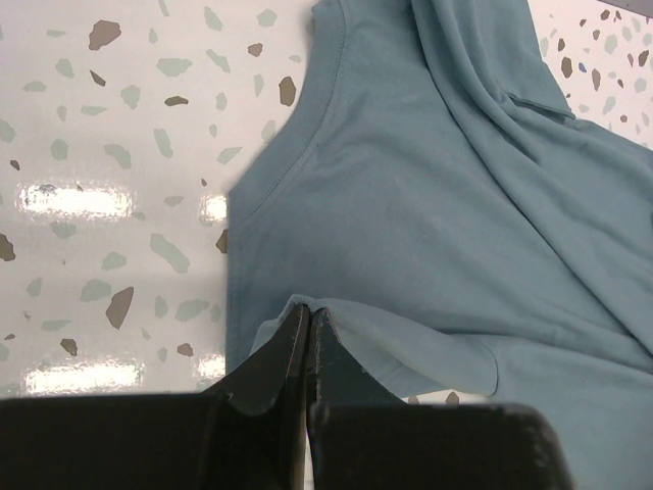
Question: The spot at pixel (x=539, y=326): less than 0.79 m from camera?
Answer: yes

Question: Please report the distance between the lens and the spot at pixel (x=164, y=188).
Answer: The camera is 0.256 m from the spot at pixel (x=164, y=188).

